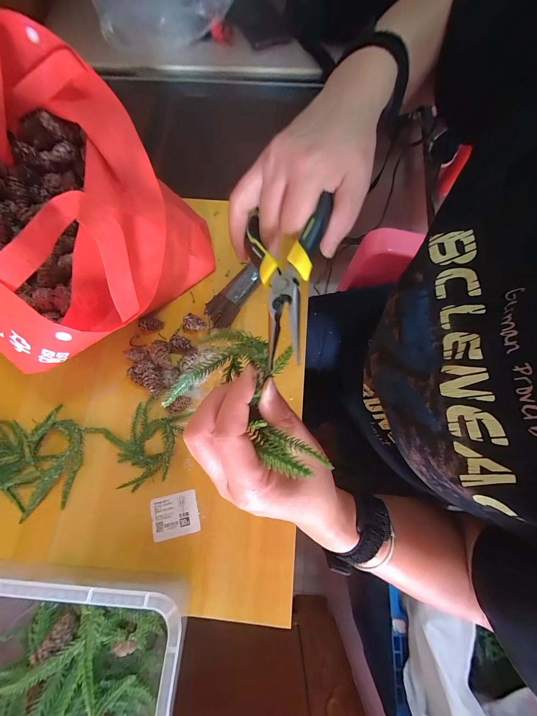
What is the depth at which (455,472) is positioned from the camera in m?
0.181

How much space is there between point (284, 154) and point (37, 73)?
38.1 centimetres

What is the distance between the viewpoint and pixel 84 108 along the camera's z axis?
319mm

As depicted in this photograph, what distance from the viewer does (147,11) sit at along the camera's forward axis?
449mm

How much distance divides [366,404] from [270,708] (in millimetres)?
523

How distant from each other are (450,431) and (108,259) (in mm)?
296

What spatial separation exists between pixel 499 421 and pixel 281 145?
0.748ft

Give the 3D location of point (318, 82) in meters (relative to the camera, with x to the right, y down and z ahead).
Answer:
(0.090, -0.493, 0.476)

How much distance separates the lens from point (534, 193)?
34.3 centimetres

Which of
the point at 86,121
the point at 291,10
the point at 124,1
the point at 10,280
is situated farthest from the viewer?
the point at 291,10

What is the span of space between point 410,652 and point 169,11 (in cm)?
115.7

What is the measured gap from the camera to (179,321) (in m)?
0.412

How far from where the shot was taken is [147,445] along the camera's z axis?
0.360 m

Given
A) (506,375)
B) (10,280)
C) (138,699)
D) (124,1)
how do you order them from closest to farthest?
(506,375), (10,280), (138,699), (124,1)

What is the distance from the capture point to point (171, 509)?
339mm

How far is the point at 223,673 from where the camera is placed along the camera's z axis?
48.0 cm

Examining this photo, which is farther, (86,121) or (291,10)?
(291,10)

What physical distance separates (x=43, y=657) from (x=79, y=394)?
0.264 m

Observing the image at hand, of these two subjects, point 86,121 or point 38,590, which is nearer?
point 38,590

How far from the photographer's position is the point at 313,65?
46.6 centimetres

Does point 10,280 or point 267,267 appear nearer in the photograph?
point 267,267

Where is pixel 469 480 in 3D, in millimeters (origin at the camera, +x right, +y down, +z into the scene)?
(130, 79, 173)

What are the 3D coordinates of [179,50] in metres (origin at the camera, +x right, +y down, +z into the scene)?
(-0.159, -0.548, 0.475)
